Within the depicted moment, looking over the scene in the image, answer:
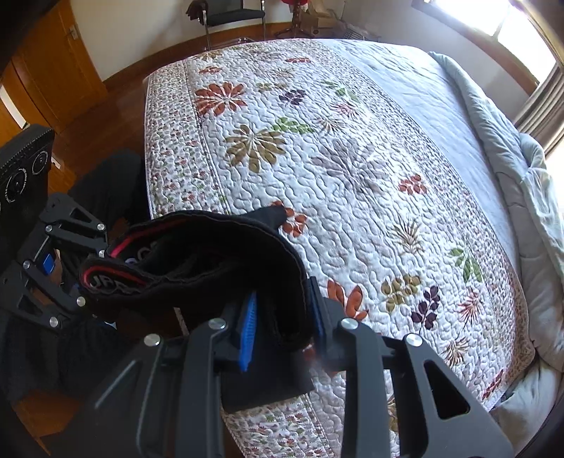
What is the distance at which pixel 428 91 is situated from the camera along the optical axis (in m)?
0.67

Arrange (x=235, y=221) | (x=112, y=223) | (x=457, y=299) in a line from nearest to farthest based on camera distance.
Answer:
(x=235, y=221) < (x=457, y=299) < (x=112, y=223)

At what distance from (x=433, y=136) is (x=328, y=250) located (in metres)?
0.57

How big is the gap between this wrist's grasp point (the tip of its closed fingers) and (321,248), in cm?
24.8

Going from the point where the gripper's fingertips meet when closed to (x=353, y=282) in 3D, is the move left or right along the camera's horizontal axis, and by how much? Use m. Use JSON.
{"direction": "right", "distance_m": 0.117}

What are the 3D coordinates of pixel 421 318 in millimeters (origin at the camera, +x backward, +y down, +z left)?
(-320, 164, -257)

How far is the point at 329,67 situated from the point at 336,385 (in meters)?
0.93

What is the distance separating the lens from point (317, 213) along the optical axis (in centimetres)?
39.4

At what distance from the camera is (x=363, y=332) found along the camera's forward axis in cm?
7.2

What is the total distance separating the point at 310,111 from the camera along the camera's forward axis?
0.50m

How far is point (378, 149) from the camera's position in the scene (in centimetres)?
47.2

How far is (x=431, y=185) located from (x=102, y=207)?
821 millimetres

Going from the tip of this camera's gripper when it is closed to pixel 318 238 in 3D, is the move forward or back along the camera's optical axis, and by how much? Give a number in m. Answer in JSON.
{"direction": "forward", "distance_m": 0.247}

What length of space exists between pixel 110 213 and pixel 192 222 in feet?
1.61

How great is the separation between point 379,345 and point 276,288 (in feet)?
0.19

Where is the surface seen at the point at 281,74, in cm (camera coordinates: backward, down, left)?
(-56.6, -50.6, 0.8)

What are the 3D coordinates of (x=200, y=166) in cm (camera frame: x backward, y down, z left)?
(-43.2, -14.1, 18.1)

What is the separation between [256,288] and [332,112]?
1.815 ft

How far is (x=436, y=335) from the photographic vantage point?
305 millimetres

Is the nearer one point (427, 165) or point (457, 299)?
point (457, 299)

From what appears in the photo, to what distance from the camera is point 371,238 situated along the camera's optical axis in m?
0.38

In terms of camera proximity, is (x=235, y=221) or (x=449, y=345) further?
(x=449, y=345)

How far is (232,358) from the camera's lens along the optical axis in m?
0.07

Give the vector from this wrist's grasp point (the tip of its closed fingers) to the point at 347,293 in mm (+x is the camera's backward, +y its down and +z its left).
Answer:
(-209, 68, -106)

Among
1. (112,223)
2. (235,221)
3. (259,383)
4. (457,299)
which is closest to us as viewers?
(235,221)

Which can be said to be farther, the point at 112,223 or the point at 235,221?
the point at 112,223

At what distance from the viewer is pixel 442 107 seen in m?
0.64
